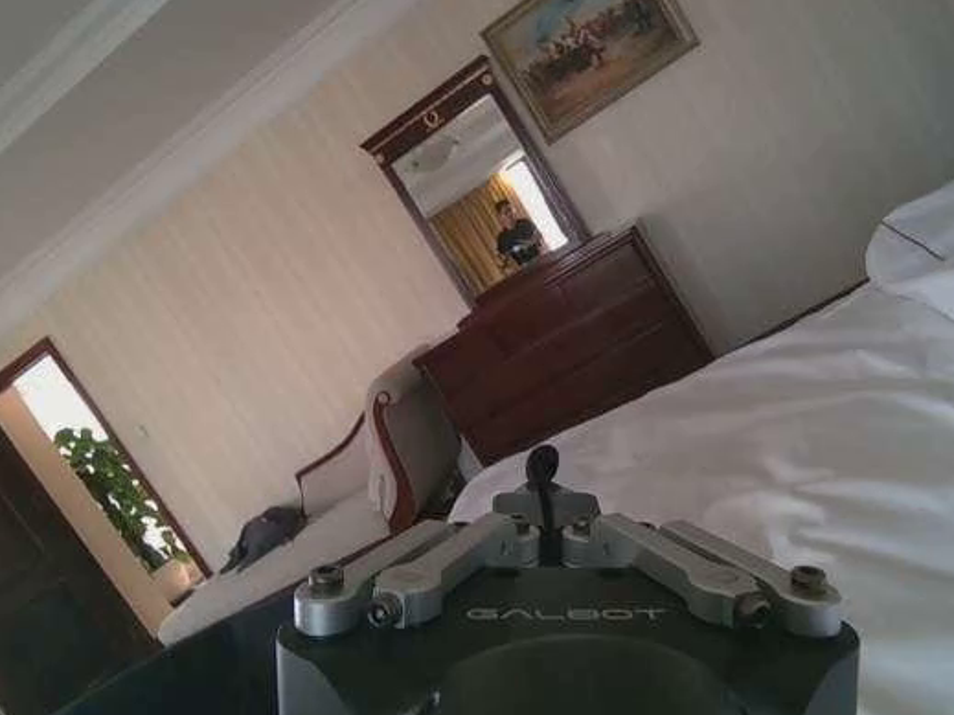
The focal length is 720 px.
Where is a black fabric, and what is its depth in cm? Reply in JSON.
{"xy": [280, 522], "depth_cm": 385.9}
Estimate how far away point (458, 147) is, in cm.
345.4
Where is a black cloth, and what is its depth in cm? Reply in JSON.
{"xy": [521, 238], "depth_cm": 350.7}
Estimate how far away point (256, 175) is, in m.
3.745
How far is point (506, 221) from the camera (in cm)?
350.0
